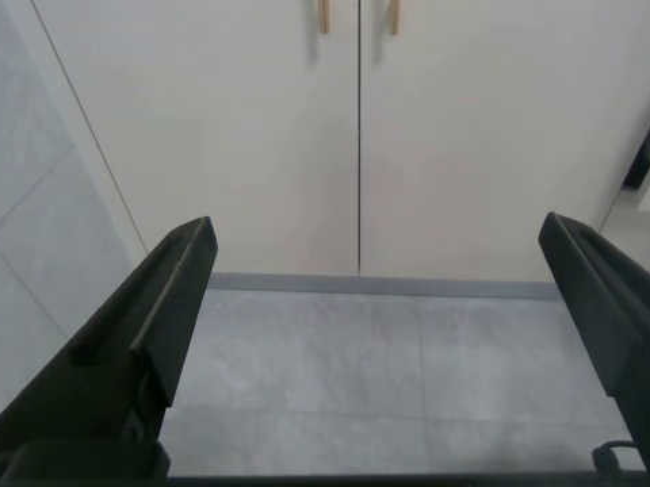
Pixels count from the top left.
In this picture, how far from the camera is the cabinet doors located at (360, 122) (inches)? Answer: About 25.7 inches.
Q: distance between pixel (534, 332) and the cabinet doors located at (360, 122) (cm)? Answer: That's roughly 58.6 centimeters.
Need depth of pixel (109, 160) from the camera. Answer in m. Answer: Its depth is about 0.732 meters.
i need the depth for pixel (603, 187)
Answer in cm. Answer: 68.7 centimeters.
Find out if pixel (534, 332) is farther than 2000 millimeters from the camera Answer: No
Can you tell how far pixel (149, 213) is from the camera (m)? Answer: Close to 0.807 meters.
